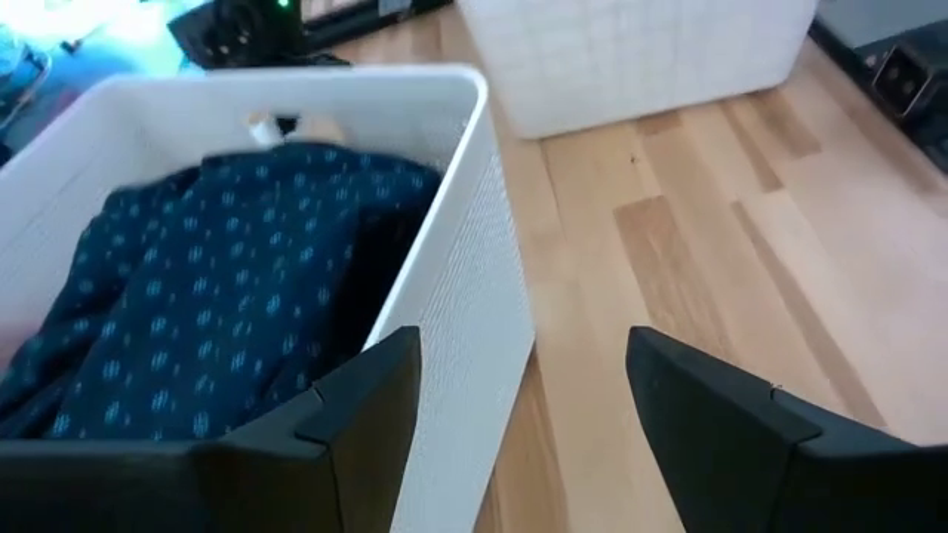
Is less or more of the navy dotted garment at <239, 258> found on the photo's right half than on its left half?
less

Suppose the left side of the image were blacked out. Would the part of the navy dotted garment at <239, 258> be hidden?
yes

